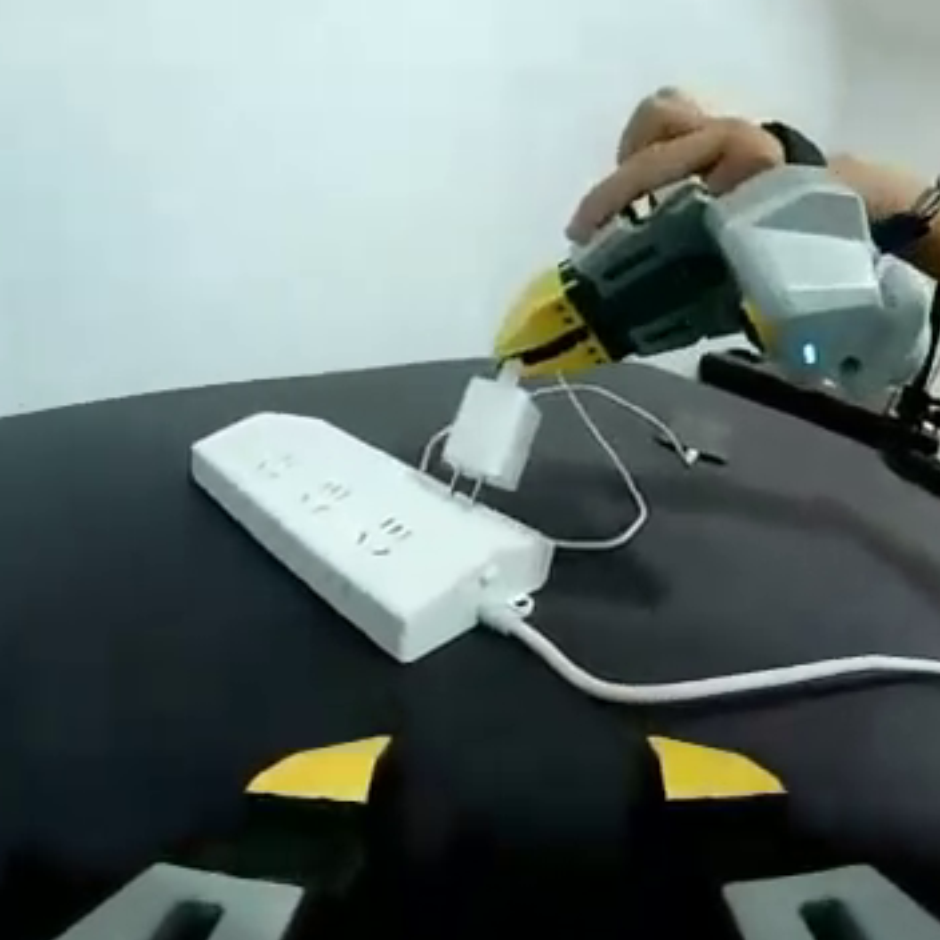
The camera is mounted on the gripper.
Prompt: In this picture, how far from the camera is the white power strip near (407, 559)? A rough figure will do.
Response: 234 mm

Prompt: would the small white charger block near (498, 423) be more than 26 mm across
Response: yep

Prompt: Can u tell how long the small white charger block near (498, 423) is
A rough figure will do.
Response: 55 mm

